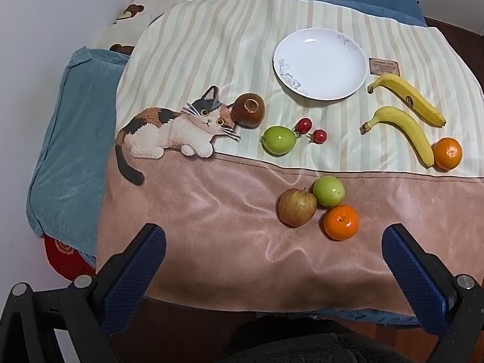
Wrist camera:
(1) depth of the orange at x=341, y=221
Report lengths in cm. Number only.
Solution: 34.4
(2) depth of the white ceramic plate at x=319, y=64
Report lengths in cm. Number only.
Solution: 50.0
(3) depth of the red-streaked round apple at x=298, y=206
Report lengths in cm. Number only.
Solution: 35.2
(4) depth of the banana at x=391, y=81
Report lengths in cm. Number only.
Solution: 44.5
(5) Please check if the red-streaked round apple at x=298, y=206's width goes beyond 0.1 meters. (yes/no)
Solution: No.
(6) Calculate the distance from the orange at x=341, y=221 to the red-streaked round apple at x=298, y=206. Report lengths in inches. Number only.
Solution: 2.5
